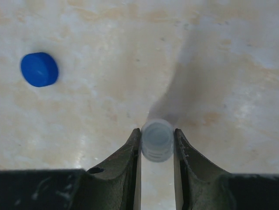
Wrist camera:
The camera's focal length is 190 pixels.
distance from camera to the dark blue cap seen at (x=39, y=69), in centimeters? Around 16.1 cm.
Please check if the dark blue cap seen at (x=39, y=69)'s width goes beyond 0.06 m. No.
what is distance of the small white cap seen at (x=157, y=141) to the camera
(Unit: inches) Around 5.6 in.
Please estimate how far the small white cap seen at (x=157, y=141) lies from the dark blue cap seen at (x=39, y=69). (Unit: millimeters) Around 119 mm.
